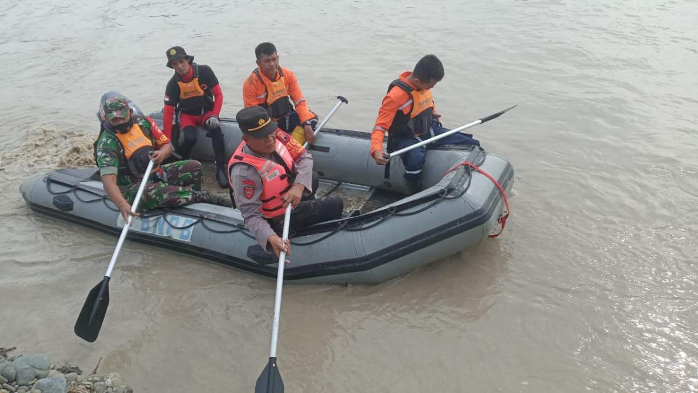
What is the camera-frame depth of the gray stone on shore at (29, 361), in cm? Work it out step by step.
Opposite edges: (12, 361), (50, 365)
True size across the view ~ 21.4 cm
Size in the image = sqrt((50 - 12)**2 + (365 - 361)**2) = 38 px
Focal length ~ 530 px
Distance from the camera = focal length * true size / size in the image = 530 * 21.4 / 38 = 298.5 cm
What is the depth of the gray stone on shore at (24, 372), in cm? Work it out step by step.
Opposite edges: (24, 357), (24, 385)
True size across the view ~ 14.8 cm
Size in the image = 385 - 357 = 28 px
Distance from the camera = focal length * true size / size in the image = 530 * 14.8 / 28 = 280.1 cm
